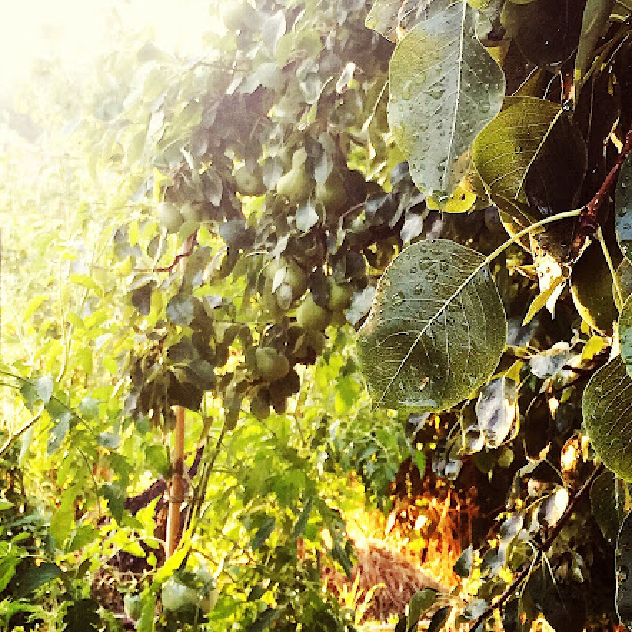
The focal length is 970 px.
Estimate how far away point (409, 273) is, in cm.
39.7
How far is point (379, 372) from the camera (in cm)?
38.5
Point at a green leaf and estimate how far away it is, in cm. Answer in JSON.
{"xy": [442, 97], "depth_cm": 38.0}
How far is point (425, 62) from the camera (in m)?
0.39
